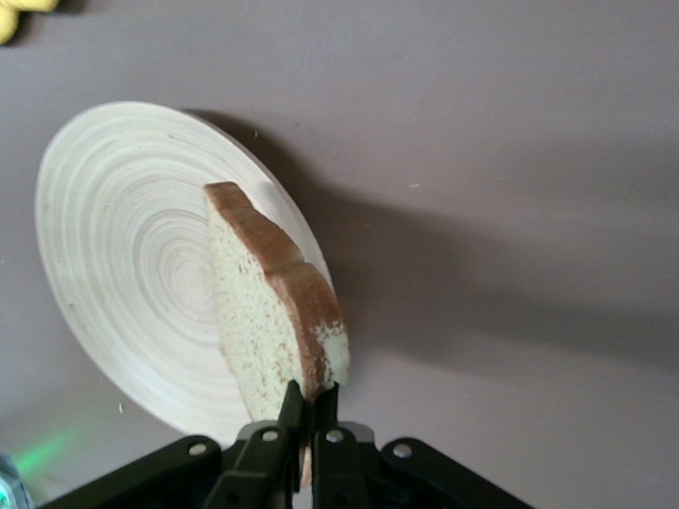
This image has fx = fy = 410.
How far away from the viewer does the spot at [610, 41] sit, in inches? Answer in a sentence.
The estimated depth of the spot at [610, 41] from the camera is 7.7 inches.
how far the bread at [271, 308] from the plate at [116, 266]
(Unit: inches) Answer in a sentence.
distance from the bread at [271, 308] to the plate at [116, 266] is roughly 11.5 inches
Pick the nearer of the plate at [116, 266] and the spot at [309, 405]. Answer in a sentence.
Looking at the plate at [116, 266] and the spot at [309, 405], what sits nearer the lens is the spot at [309, 405].
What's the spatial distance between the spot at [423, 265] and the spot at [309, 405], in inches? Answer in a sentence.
Going straight from the spot at [423, 265] to the spot at [309, 405] covers 6.0 inches.
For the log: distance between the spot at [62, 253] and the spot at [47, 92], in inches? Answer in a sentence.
A string stretched from the spot at [62, 253] to the spot at [47, 92] would measure 5.6 inches.
